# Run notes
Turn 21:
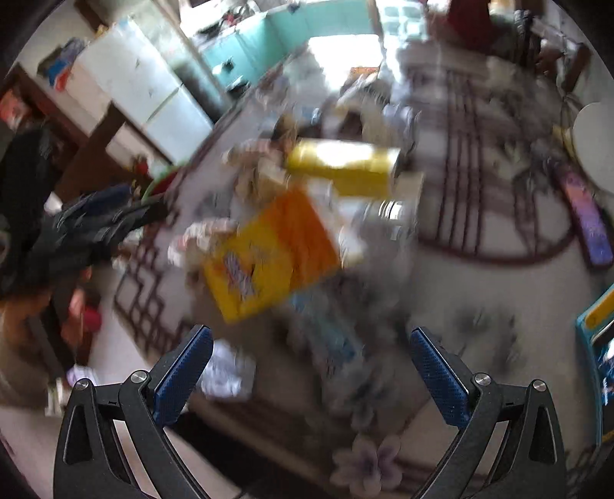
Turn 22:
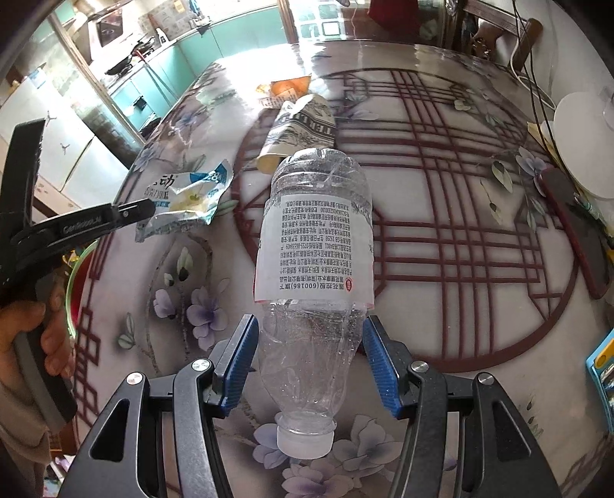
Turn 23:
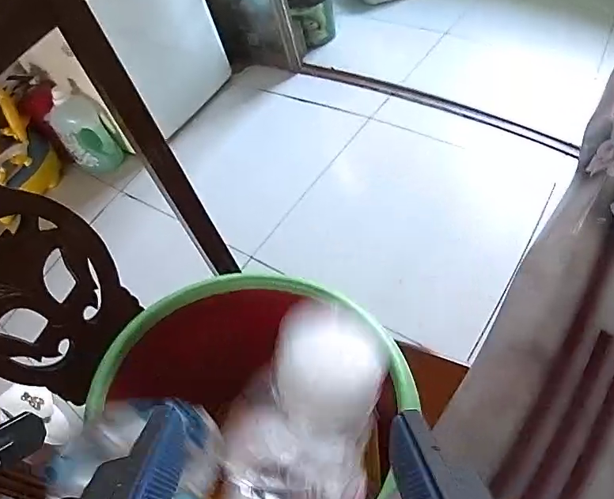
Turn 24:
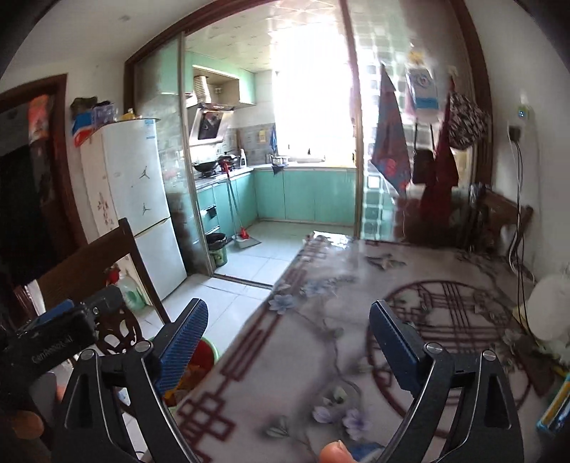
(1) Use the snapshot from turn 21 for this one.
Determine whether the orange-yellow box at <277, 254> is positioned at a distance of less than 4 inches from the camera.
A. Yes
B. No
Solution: B. No
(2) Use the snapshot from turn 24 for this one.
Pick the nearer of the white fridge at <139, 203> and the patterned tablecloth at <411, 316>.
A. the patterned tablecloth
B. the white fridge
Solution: A. the patterned tablecloth
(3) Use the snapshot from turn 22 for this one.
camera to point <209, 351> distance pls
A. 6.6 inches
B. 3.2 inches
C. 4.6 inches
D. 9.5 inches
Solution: A. 6.6 inches
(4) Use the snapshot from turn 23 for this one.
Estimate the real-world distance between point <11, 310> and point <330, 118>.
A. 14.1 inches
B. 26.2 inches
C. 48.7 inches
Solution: C. 48.7 inches
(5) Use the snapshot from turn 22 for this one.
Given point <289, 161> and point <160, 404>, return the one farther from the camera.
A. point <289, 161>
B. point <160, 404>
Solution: A. point <289, 161>
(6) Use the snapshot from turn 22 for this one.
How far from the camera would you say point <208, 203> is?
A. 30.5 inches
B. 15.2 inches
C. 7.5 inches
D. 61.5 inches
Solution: C. 7.5 inches
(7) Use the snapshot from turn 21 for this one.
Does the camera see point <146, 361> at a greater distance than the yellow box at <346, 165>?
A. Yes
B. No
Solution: A. Yes
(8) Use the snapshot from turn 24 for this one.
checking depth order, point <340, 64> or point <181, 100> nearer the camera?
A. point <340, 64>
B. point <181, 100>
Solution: B. point <181, 100>
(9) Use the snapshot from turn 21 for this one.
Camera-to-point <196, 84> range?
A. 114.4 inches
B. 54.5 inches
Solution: B. 54.5 inches
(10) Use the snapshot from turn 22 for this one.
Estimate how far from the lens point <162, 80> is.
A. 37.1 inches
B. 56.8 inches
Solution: B. 56.8 inches
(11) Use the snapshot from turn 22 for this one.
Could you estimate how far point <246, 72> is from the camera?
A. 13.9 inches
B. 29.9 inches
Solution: A. 13.9 inches
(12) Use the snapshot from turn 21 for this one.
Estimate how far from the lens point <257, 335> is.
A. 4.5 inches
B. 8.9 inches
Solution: B. 8.9 inches
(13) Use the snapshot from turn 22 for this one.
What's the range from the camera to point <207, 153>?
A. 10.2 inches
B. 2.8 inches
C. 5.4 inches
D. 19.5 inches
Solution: A. 10.2 inches
